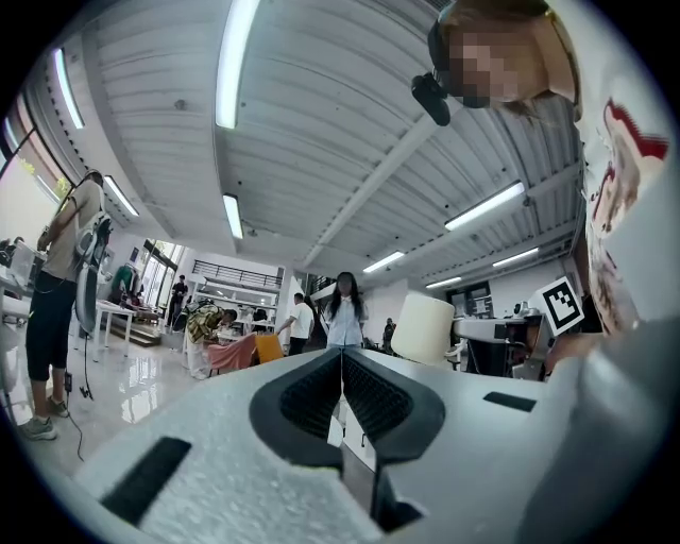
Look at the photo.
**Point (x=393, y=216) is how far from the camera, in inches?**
Around 104.3 in

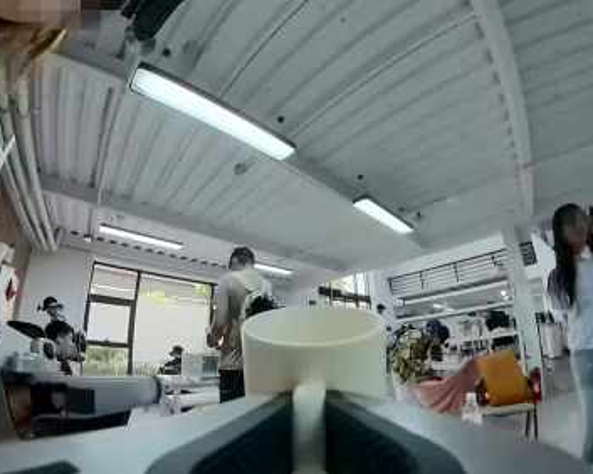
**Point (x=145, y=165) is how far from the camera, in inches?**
Around 102.3 in

